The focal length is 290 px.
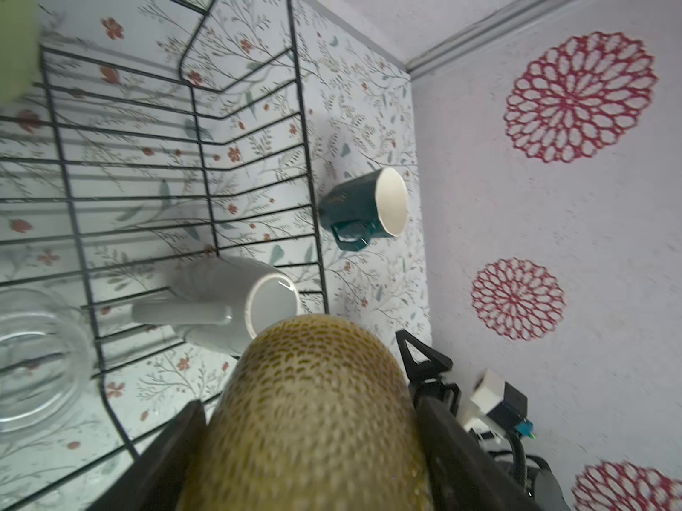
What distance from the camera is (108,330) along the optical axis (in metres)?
0.229

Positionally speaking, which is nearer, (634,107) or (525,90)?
(634,107)

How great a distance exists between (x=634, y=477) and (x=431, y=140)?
0.745 metres

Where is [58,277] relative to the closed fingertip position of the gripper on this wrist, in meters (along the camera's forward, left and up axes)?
(0.111, 0.211, 0.034)

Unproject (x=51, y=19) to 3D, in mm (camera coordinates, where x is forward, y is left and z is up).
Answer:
(205, 230, 177)

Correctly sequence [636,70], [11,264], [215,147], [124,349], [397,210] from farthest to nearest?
[636,70] > [397,210] > [215,147] > [124,349] > [11,264]

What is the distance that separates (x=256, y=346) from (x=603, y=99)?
727mm

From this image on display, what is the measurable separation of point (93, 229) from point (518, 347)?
780mm

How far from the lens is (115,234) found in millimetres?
235

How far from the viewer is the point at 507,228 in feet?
2.177

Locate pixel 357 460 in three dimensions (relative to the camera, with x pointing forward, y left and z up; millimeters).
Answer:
(65, -3, -43)

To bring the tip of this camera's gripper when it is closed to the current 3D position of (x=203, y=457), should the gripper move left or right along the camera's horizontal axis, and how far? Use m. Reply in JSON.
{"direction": "left", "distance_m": 0.025}

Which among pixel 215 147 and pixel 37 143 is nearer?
pixel 37 143

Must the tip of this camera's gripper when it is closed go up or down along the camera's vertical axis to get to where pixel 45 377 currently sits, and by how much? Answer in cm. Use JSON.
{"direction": "down", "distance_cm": 3.7}

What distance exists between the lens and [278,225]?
1.226 feet

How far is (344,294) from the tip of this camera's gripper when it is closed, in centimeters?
38.0

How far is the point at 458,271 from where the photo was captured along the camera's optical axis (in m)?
0.739

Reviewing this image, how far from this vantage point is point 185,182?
0.928 feet

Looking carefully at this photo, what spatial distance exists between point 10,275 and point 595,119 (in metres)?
0.822

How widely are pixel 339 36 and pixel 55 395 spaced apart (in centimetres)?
56.9

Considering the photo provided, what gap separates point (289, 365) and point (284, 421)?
0.013 m

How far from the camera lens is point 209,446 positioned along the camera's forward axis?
71mm

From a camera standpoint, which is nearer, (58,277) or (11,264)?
(11,264)

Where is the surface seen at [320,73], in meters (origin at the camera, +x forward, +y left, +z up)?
(0.450, 0.034, 0.270)

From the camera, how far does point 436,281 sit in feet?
2.544

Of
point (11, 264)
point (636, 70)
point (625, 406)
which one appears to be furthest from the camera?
point (625, 406)

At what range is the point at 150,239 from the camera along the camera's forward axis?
25.6 cm
